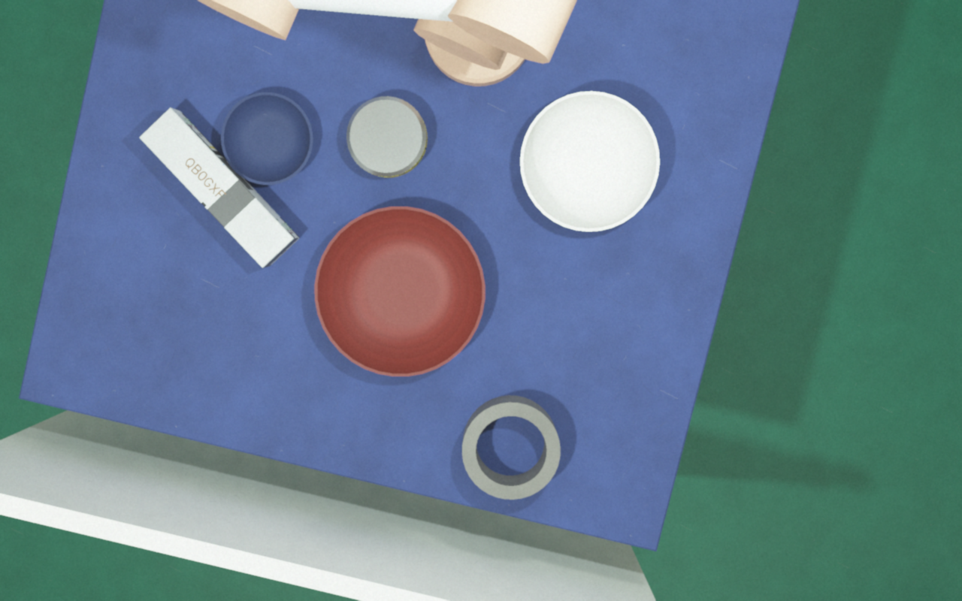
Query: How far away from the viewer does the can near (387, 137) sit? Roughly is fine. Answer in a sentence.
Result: The depth of the can near (387, 137) is 115 cm.
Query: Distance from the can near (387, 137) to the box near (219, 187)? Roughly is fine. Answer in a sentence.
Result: Measured point to point, the box near (219, 187) and the can near (387, 137) are 19 cm apart.
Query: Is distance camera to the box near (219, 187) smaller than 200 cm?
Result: Yes
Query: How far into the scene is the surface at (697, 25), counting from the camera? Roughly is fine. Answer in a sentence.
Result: Along the camera's viewing axis, the surface at (697, 25) is 117 cm out.
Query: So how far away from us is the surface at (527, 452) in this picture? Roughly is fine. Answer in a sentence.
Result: The range from the camera to the surface at (527, 452) is 120 cm.
